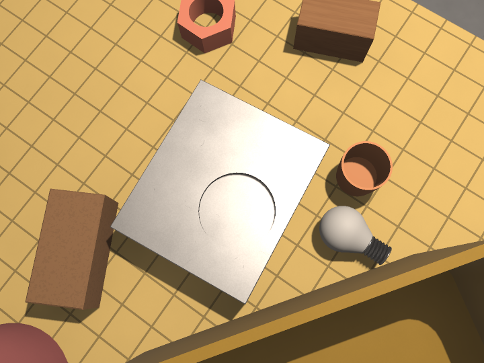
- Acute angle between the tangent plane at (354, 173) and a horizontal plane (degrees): 0
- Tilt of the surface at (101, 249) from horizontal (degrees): 90
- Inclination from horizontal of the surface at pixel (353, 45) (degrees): 90
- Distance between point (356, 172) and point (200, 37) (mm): 144
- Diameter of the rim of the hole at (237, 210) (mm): 47
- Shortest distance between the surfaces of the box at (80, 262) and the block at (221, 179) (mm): 9
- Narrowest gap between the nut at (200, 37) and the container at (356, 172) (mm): 120
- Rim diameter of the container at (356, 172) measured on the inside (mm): 29
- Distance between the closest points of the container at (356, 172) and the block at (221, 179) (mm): 10
